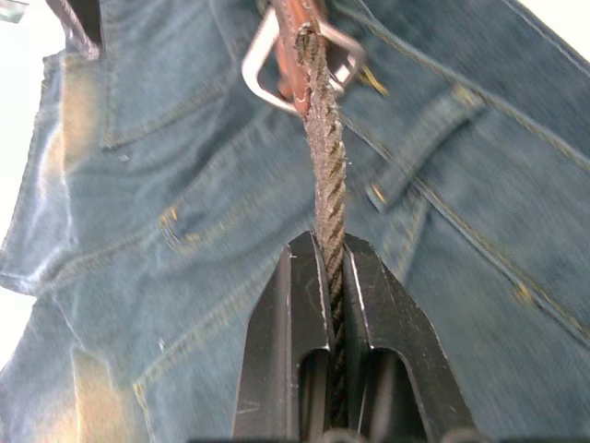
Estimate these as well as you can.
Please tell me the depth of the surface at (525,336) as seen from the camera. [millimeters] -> 123 millimeters
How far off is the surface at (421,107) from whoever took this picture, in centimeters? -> 15.3 centimeters
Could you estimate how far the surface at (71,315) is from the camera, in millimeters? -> 265 millimeters
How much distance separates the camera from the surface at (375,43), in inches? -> 6.6 inches
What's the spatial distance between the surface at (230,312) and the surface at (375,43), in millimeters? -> 152 millimeters
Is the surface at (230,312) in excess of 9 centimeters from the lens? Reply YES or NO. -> YES
